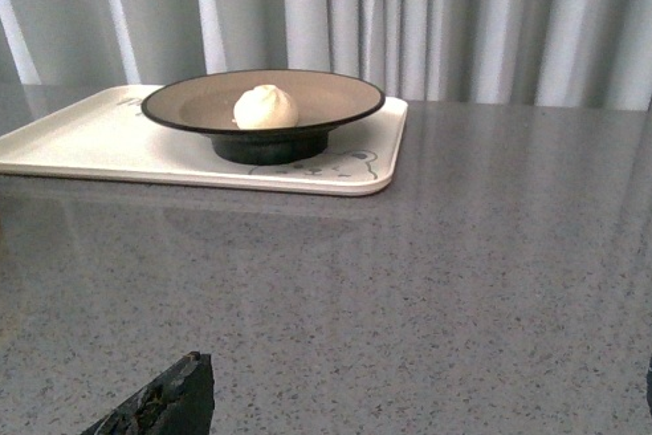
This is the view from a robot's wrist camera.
How far is the bun from the end effector fingertips? No need to be exact. -> 16 in
